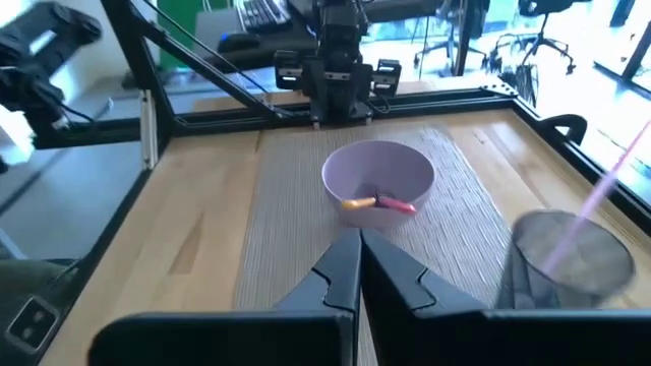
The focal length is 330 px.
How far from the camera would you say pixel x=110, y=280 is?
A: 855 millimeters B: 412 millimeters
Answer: B
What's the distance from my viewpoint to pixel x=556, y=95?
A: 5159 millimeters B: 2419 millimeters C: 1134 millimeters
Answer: B
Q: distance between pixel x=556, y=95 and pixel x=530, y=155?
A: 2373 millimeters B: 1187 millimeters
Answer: A
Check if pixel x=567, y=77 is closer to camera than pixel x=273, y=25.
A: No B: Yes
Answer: A
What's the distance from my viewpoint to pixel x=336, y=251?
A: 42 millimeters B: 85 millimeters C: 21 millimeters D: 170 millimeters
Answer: B
